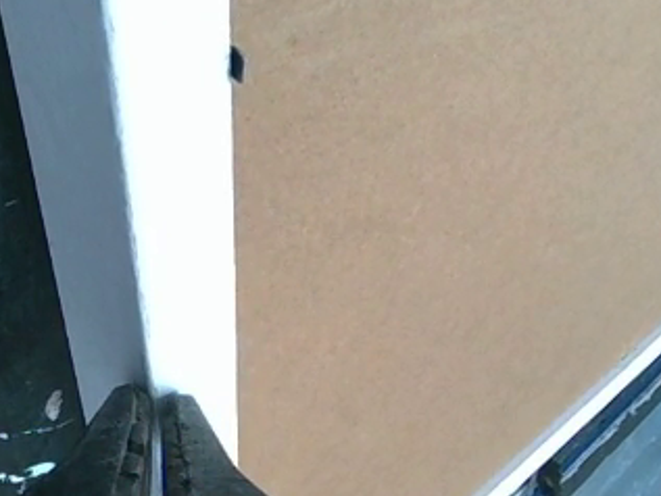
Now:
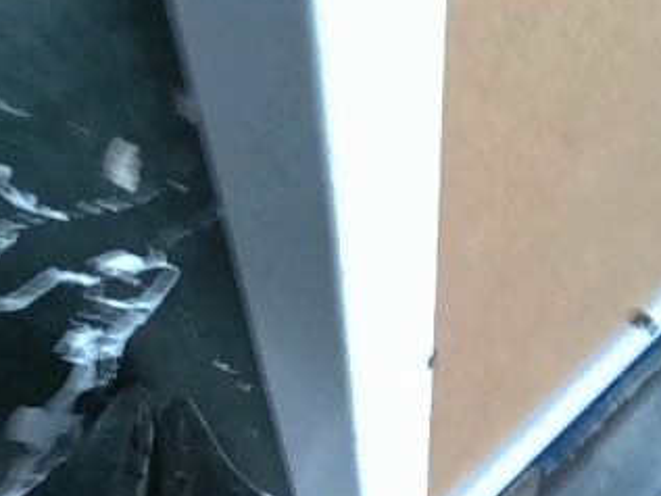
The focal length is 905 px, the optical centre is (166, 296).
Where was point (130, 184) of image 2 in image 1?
[50, 416]
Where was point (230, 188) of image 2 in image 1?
hidden
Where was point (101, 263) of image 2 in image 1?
[24, 468]
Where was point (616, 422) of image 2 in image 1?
out of view
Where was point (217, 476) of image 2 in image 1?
on the gripper
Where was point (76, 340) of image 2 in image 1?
out of view
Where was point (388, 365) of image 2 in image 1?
out of view
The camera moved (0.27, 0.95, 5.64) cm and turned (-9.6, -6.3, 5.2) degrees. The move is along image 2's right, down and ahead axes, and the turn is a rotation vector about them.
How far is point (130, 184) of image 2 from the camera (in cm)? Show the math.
Same point in image 1: (50, 416)
Lens distortion: small
Corrected for the turn = (50, 416) rotated by (9.6, 6.3, -5.2) degrees = (155, 269)
Shift in y = 269 − 184 = 85 px
Pixels from centre = 269 − 296 = -27 px
Depth = (focal length × move down − pixels from centre × move ahead) ÷ shift = (905 × 0.95 − (-27) × 5.64) ÷ 85 = (859.75 − (-152.28)) ÷ 85 = 1012.03 ÷ 85 = 11.9 cm
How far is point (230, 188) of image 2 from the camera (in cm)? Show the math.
Same point in image 1: hidden, so can't triangulate
Depth by eye ≈ 12.5 cm
